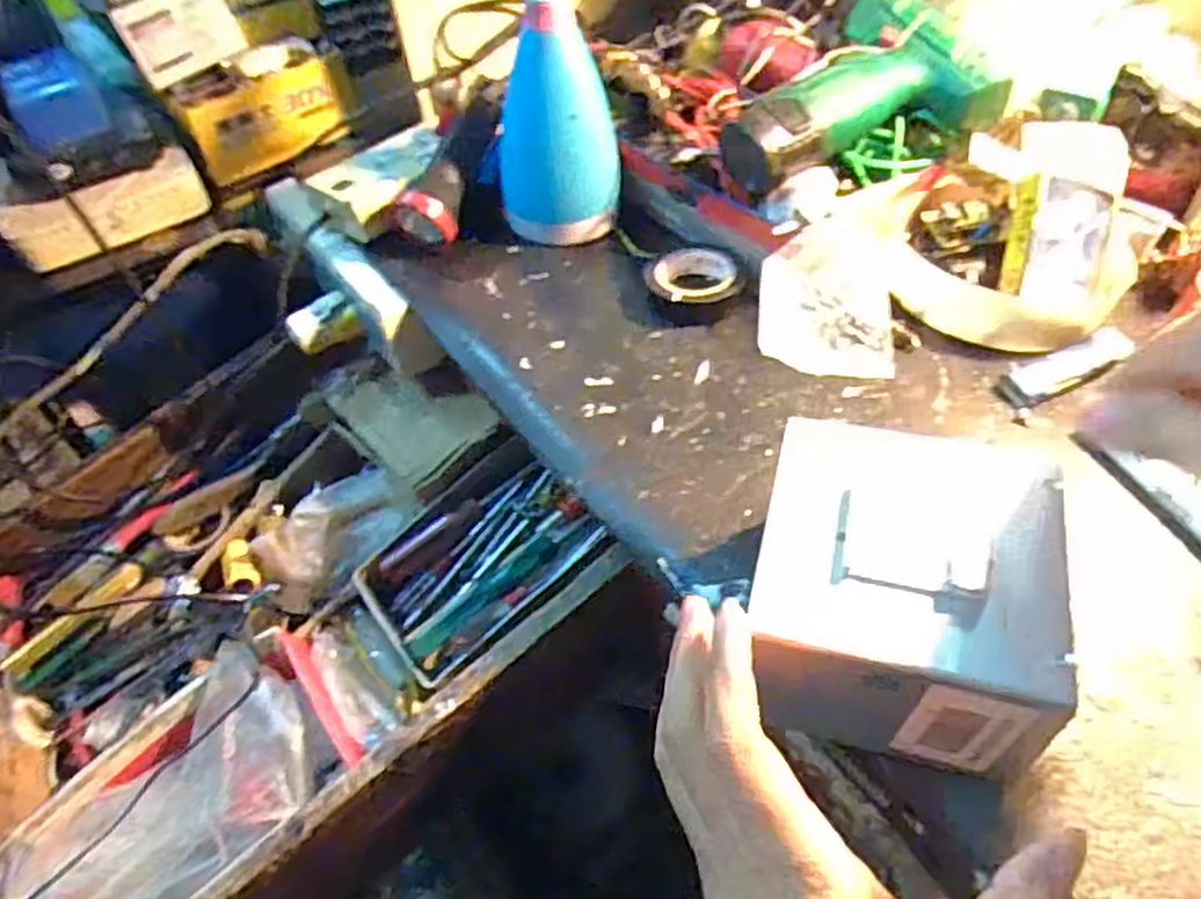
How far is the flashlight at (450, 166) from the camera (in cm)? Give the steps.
Edges: (479, 94), (424, 245)
Real size ~ 11.4 cm
Size in pixels = sqrt((479 - 424)**2 + (245 - 94)**2) = 161 px
Focal length ~ 810 px
Depth = focal length * real size / size in pixels = 810 * 11.4 / 161 = 57.4 cm
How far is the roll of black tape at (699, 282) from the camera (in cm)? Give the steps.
Edges: (644, 283), (744, 283)
Real size ~ 6.4 cm
Size in pixels = 744 - 644 = 100 px
Depth = focal length * real size / size in pixels = 810 * 6.4 / 100 = 51.8 cm
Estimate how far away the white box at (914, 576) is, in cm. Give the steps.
Edges: (911, 433), (911, 760)
Real size ~ 13.0 cm
Size in pixels = 760 - 433 = 327 px
Depth = focal length * real size / size in pixels = 810 * 13.0 / 327 = 32.2 cm
